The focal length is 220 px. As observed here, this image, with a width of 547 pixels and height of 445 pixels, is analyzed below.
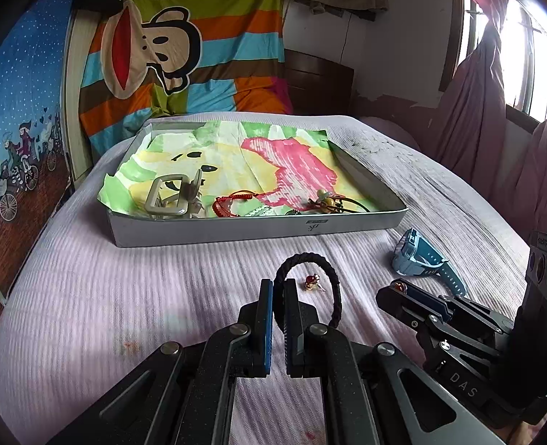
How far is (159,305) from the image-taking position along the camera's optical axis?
0.415 ft

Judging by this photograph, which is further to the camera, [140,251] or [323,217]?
[323,217]

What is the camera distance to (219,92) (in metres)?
1.076

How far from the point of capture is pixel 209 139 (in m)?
0.339

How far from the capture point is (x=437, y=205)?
0.319 m

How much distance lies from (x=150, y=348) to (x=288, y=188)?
0.237 metres

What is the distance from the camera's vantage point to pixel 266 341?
0.236 ft

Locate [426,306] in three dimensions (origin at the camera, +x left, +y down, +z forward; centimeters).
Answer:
(-10.5, 5.7, 11.7)

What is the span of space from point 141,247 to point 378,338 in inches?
8.14

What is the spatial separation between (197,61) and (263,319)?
4.857ft

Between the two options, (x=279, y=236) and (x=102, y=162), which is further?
(x=102, y=162)

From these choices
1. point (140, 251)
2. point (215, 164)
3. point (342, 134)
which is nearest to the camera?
point (140, 251)

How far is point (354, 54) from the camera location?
4.493ft

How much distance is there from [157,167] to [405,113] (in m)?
1.470

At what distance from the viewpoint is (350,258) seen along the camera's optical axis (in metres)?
0.214

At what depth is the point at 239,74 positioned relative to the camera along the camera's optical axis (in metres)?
1.131

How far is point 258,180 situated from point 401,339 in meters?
0.245

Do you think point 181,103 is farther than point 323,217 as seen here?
Yes

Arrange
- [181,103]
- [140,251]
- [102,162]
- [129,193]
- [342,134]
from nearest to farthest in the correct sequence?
[140,251]
[129,193]
[102,162]
[342,134]
[181,103]

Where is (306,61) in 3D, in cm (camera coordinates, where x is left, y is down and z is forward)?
(-24.6, -122.3, 134.2)

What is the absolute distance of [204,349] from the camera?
63 millimetres

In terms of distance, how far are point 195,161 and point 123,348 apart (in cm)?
25.5

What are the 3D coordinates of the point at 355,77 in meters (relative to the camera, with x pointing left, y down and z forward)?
(-0.699, -1.253, 1.510)
